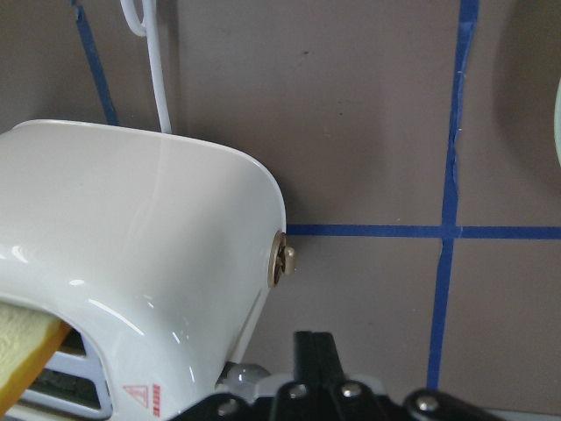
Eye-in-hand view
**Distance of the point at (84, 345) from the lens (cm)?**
About 18.7 centimetres.

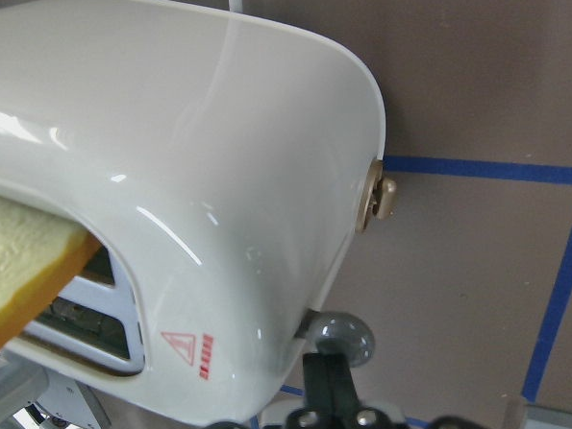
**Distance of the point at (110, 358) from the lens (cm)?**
About 18.1 centimetres.

